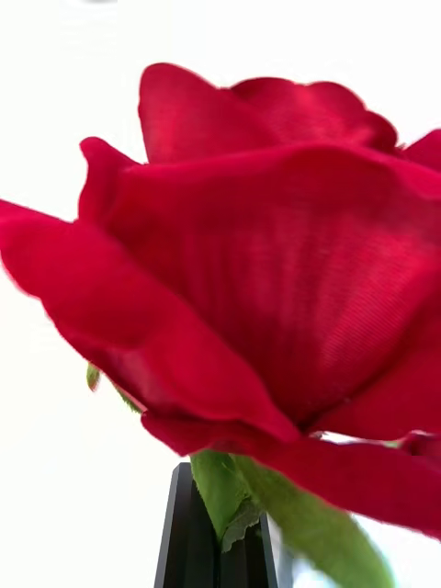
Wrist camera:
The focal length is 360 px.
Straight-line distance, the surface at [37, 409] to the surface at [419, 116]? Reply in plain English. distance from the surface at [37, 409] to the surface at [419, 116] is roughly 30.5 centimeters
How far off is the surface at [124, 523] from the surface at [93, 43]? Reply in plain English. Measured in 3D, the distance from the surface at [93, 43] to the surface at [124, 523] is 28.6 centimeters.
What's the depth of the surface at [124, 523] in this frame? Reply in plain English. Measured from the camera, the surface at [124, 523] is 22.7 centimeters away.
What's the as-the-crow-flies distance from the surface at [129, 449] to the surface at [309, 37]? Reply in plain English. The vector from the surface at [129, 449] to the surface at [309, 37] has a length of 27.9 centimeters.
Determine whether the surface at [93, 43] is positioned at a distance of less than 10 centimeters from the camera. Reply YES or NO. NO
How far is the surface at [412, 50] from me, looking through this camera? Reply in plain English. The range from the camera to the surface at [412, 50] is 23.3 centimeters.
